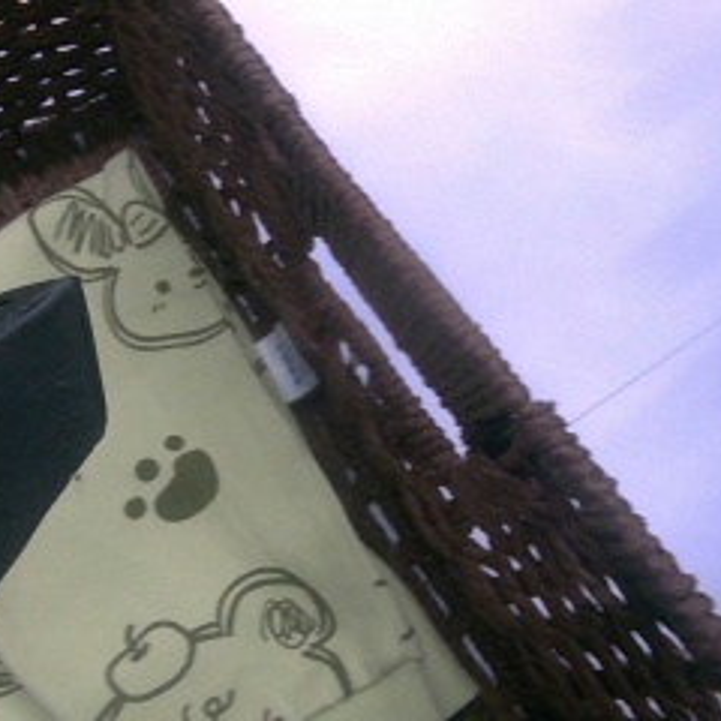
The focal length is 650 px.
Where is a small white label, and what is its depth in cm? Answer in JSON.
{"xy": [292, 377], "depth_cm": 23.4}
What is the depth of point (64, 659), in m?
0.168
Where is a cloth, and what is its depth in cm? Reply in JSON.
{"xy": [196, 602], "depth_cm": 18.3}
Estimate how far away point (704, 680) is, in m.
0.119
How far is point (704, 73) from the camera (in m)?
0.353
